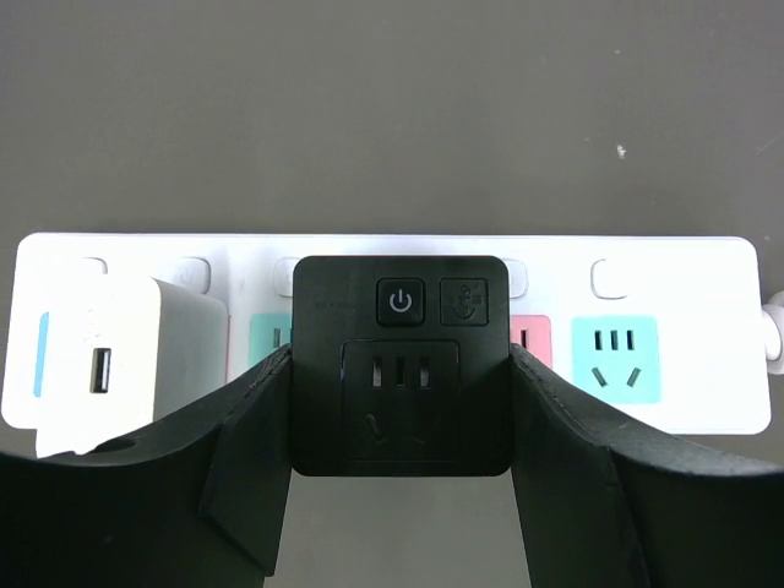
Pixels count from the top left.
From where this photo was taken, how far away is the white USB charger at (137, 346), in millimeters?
124
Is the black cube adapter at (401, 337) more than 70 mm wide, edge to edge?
No
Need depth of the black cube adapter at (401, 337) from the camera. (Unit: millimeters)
122
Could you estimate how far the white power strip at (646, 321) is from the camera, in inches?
6.9
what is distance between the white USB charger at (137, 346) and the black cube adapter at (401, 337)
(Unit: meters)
0.069
